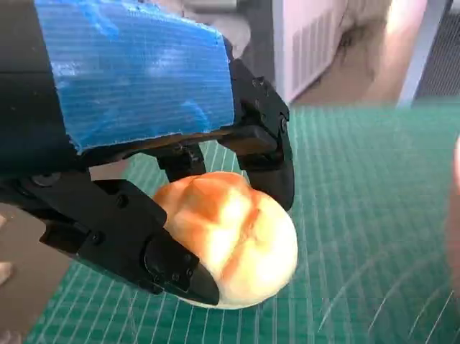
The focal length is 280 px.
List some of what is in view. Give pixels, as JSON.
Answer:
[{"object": "round golden bread roll", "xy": [234, 247]}]

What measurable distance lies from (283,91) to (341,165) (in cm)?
124.0

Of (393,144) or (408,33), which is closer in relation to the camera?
(393,144)

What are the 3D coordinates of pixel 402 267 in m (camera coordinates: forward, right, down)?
(0.168, 0.104, 0.056)

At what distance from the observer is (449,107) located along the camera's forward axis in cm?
28.8

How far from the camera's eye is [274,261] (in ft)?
0.411

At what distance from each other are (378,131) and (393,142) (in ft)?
0.068

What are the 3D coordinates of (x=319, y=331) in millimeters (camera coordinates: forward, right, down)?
(148, 48, 84)

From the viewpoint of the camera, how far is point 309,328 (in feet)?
0.491

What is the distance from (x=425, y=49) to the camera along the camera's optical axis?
3.083 feet

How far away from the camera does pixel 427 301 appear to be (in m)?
0.152

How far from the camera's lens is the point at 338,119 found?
0.967ft

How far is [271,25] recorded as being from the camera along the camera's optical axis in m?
1.214

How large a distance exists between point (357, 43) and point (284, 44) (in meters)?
1.181

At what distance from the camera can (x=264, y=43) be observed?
1.276 meters

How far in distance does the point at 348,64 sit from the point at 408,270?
2000 mm

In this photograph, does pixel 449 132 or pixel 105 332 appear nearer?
pixel 105 332

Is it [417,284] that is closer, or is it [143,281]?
[143,281]
